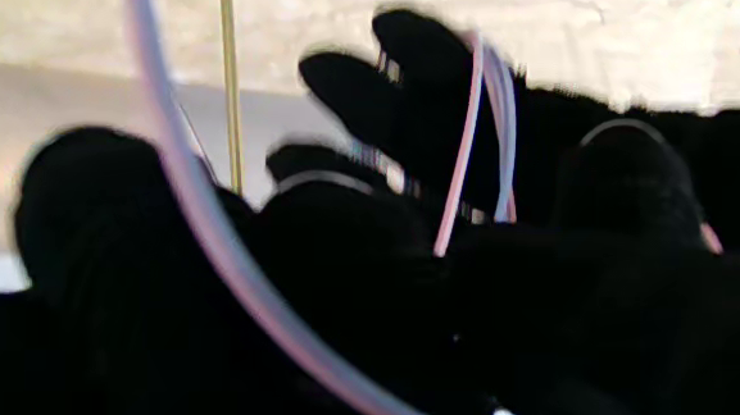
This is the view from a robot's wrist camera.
Operator: Are the camera and the spot at pixel [275, 49] more than 40 in apart? (yes/no)
Robot: no
Operator: Distance of the spot at pixel [643, 64] from the lens?
Robot: Looks like 23.2 in.
Operator: How much is the distance from the spot at pixel [271, 97] to the spot at pixel [643, 64]?
Robot: It comes to 12.6 in.
Operator: Compare the depth of the spot at pixel [199, 21] and the spot at pixel [271, 97]. Which is farther?
Robot: Probably the spot at pixel [271, 97].
Operator: Looking at this photo, would you say the spot at pixel [57, 95] is nearer to the camera than the spot at pixel [471, 122]? (yes/no)
Robot: no
Operator: Tell me the distance from the camera to the spot at pixel [51, 103].
Robot: Its depth is about 21.5 in.
Operator: Find the distance between the spot at pixel [275, 49] and the spot at pixel [51, 103].
Robot: My estimate is 6.9 in.
Operator: Please give distance of the spot at pixel [57, 95] from the spot at pixel [471, 122].
Robot: That's roughly 17.7 in.
